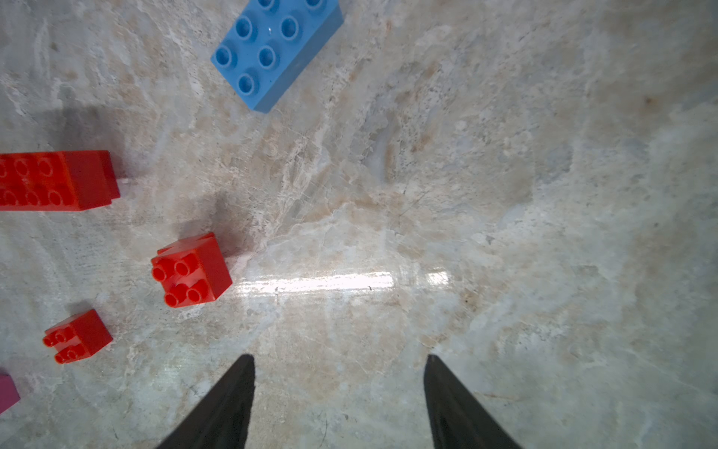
Operator: What's the camera's distance to the surface at (322,412)?
A: 21 cm
B: 45 cm
Robot: A
Operator: Determine whether the surface at (309,161) or the surface at (356,311) is closer to the camera.
A: the surface at (356,311)
B: the surface at (309,161)
Robot: B
Operator: Which of the surface at (463,425) and the surface at (67,403) is the camera farther from?
A: the surface at (67,403)
B: the surface at (463,425)
Robot: A
